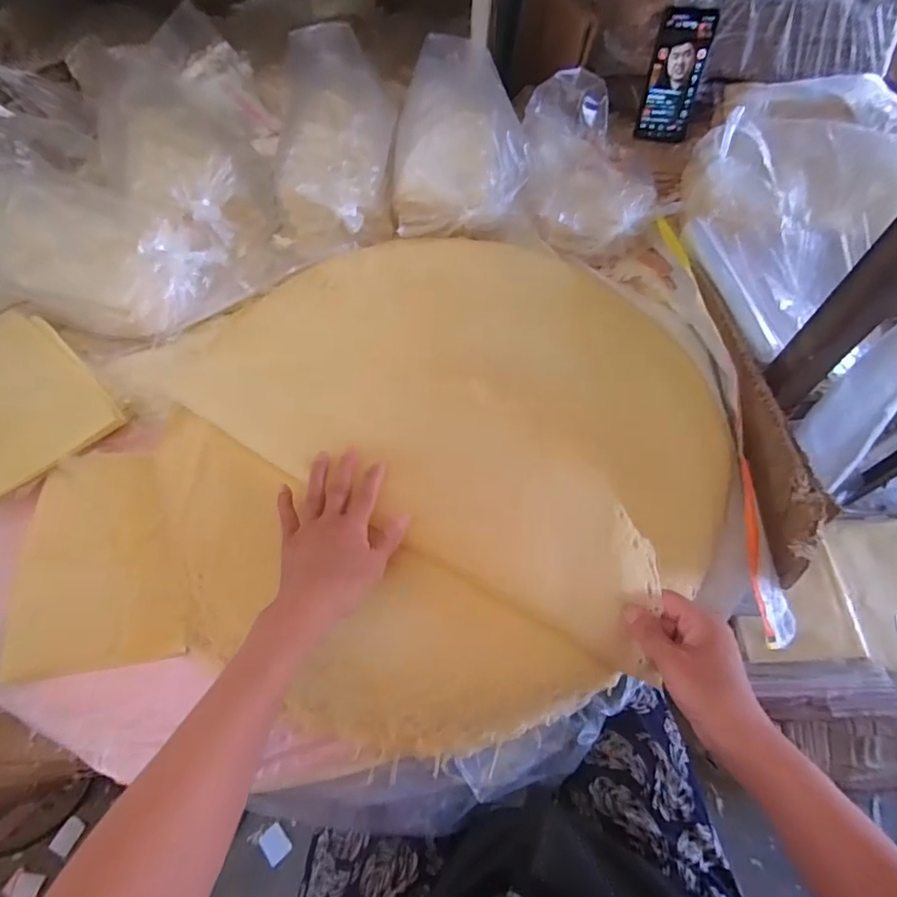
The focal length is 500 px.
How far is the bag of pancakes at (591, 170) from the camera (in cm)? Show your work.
Endpoints: (538, 85), (621, 255)
Real size ≈ 26.5 cm
Apparent size = √((621 − 538)² + (255 − 85)²) = 189 px
Depth = focal length × real size / apparent size = 500 × 26.5 / 189 = 70.1 cm
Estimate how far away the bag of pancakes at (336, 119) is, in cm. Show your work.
Endpoints: (346, 22), (337, 240)
Real size ≈ 29.1 cm
Apparent size = √((346 − 337)² + (240 − 22)²) = 218 px
Depth = focal length × real size / apparent size = 500 × 29.1 / 218 = 66.7 cm
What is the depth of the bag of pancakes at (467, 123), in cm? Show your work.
Endpoints: (450, 35), (450, 235)
Real size ≈ 27.1 cm
Apparent size = 235 − 35 = 200 px
Depth = focal length × real size / apparent size = 500 × 27.1 / 200 = 67.8 cm
